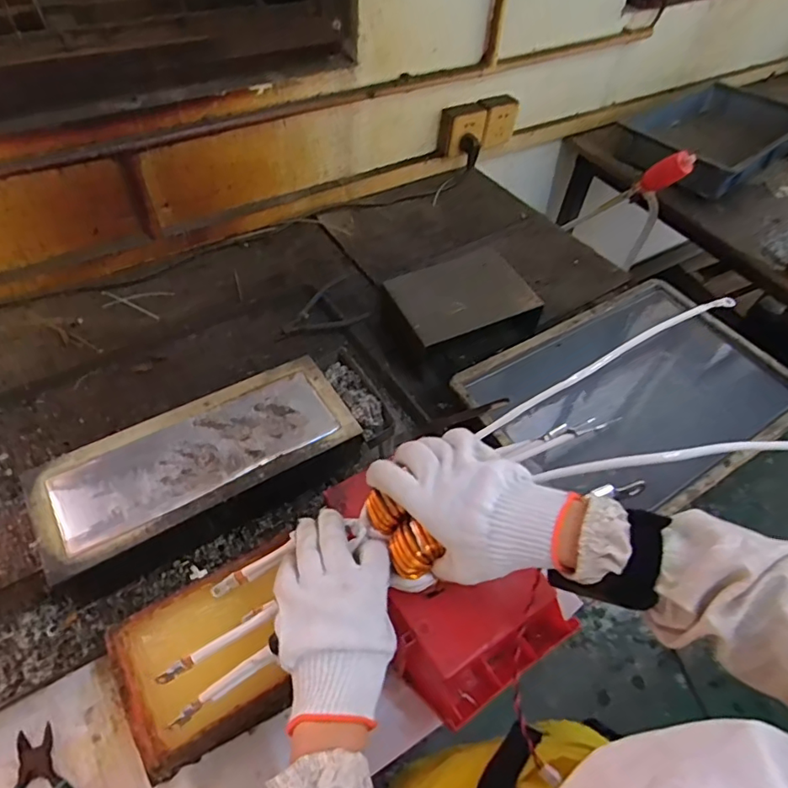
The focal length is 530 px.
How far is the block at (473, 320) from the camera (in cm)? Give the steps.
Edge pixels: (395, 342), (521, 277)
Actual size ~ 22.1 cm
Apparent size = sqrt((521 - 395)**2 + (342 - 277)**2) = 142 px
Depth = focal length * actual size / apparent size = 530 * 22.1 / 142 = 82.5 cm
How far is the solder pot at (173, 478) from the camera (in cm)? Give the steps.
Edge pixels: (38, 551), (342, 399)
Actual size ~ 39.4 cm
Apparent size = sqrt((342 - 38)**2 + (551 - 399)**2) = 340 px
Depth = focal length * actual size / apparent size = 530 * 39.4 / 340 = 61.4 cm
